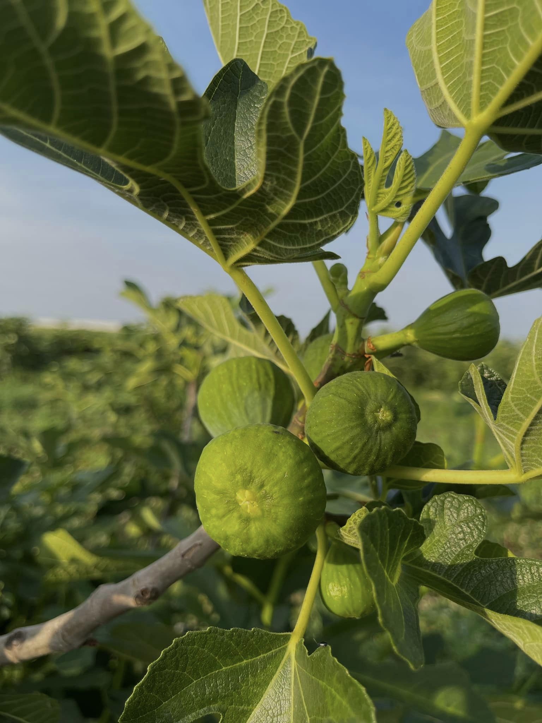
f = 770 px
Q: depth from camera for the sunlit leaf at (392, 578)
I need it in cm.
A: The depth at the sunlit leaf at (392, 578) is 26.3 cm.
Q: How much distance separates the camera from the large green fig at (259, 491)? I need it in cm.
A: The range from the camera to the large green fig at (259, 491) is 26.9 cm.
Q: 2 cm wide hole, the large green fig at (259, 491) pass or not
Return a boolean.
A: false
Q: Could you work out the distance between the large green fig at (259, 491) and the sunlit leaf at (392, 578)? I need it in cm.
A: A straight line from the large green fig at (259, 491) to the sunlit leaf at (392, 578) would be 5.4 cm long.
